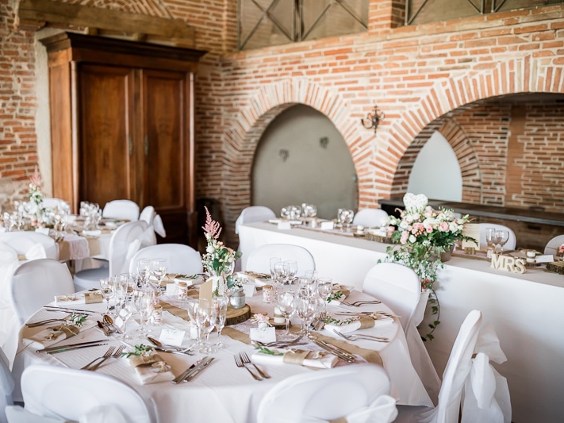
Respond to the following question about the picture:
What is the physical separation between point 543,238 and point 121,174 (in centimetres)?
585

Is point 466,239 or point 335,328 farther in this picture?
point 466,239

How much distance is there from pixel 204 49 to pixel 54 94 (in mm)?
2237

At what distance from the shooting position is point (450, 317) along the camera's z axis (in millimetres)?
4091

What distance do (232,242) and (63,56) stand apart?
11.8 ft

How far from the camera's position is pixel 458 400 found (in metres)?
2.61

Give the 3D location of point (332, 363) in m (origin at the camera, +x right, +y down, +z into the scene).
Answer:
(0.22, 0.65, 2.40)

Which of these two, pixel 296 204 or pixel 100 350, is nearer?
pixel 100 350

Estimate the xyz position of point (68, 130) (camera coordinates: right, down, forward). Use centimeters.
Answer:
(-255, -97, 679)

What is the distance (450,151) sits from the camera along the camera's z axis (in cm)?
990

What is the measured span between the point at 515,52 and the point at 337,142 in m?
4.28

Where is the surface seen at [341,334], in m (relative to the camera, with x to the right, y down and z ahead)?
(0.29, 0.60, 2.74)

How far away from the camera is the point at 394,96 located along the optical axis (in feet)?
21.3

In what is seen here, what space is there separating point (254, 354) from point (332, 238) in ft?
9.19

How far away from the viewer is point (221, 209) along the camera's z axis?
8.93 metres

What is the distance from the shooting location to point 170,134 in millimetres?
7632

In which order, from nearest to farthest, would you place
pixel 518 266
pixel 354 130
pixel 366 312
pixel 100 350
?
1. pixel 100 350
2. pixel 366 312
3. pixel 518 266
4. pixel 354 130

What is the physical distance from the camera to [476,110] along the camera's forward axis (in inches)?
336

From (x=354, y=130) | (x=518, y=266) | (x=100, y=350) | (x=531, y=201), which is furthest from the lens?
(x=531, y=201)

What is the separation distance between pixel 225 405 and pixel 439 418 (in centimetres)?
103

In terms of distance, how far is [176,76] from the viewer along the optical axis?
7.58 metres

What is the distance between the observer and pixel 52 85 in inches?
279
